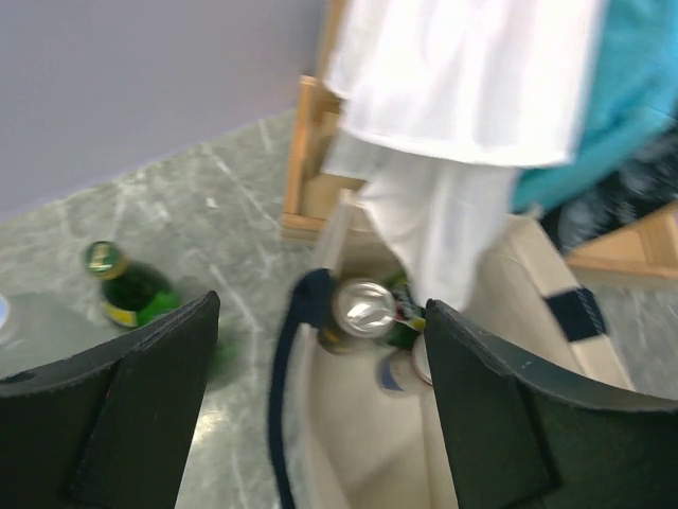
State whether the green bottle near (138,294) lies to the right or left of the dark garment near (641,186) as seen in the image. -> left
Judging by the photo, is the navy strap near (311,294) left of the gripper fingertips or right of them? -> left
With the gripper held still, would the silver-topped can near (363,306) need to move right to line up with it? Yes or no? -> no
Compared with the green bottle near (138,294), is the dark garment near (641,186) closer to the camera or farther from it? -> closer
